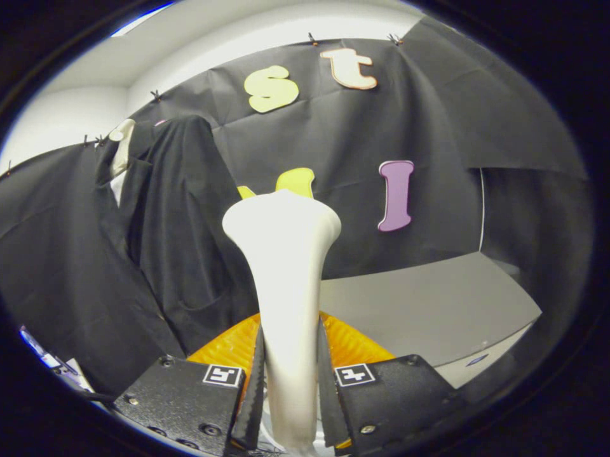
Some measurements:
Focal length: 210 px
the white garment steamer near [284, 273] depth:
0.122 meters
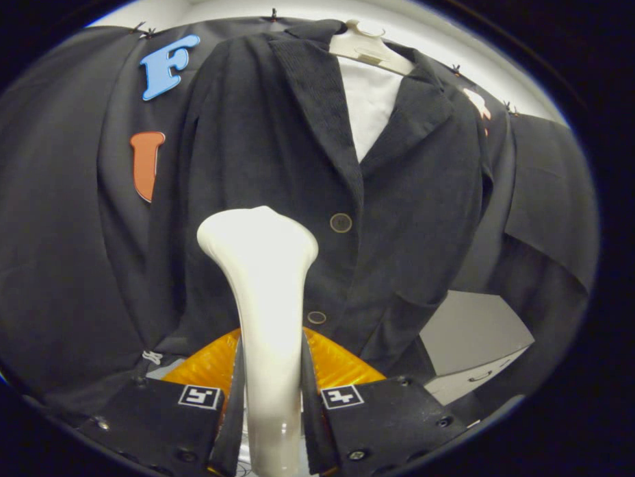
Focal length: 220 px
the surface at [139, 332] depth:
0.796 meters
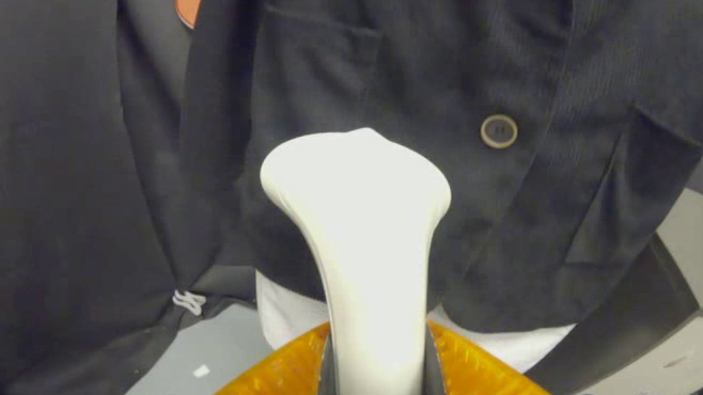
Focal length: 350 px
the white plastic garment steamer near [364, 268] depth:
0.123 meters
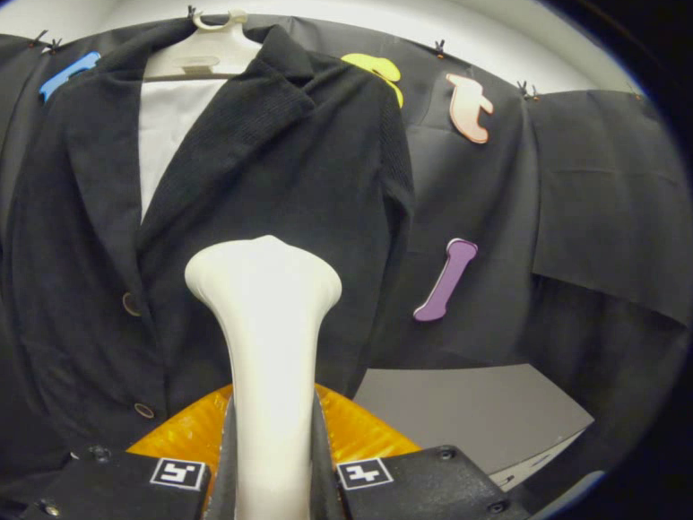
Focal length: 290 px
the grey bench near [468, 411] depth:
0.397 meters
